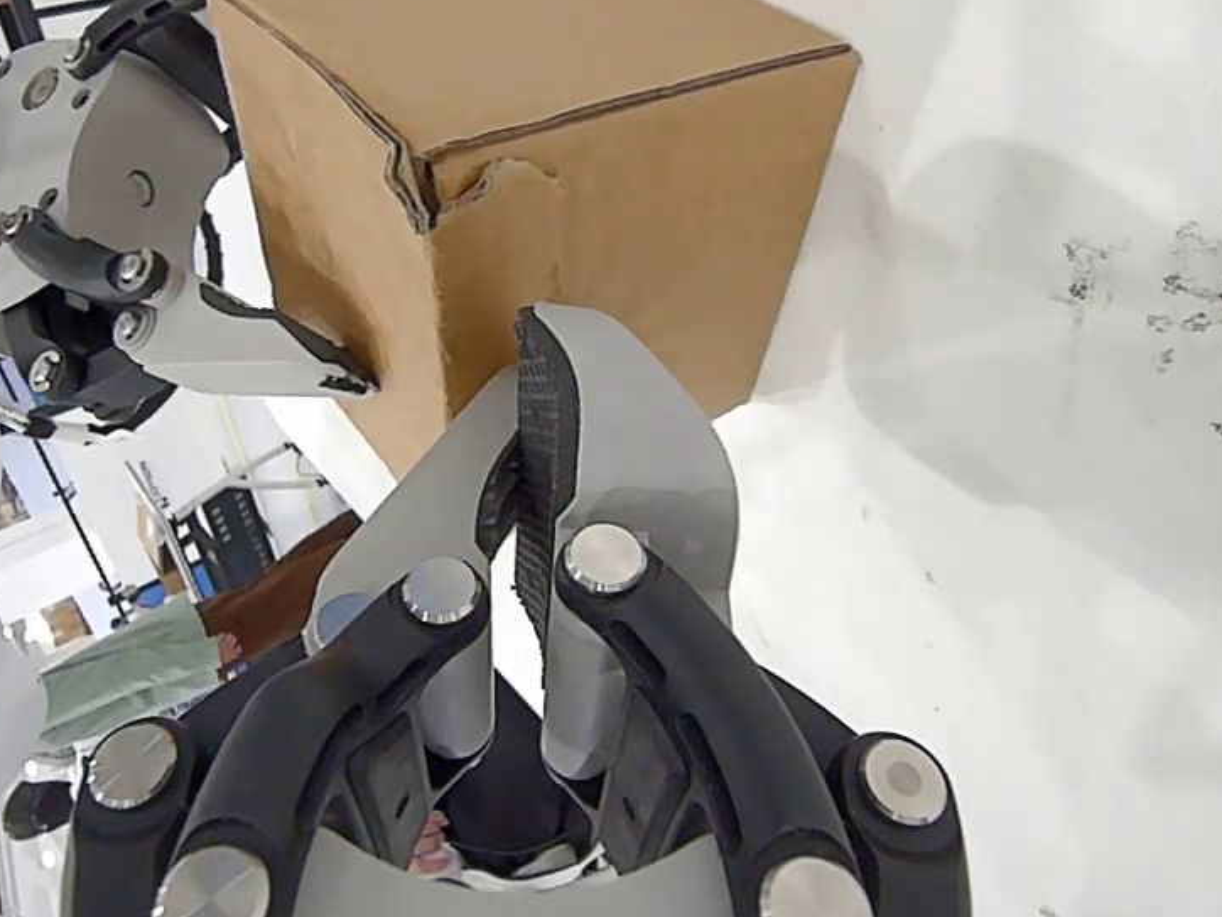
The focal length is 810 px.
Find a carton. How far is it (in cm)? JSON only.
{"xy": [559, 166], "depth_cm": 11.2}
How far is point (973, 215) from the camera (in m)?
0.12
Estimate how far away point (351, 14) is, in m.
0.13
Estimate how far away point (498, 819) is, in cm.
102.7
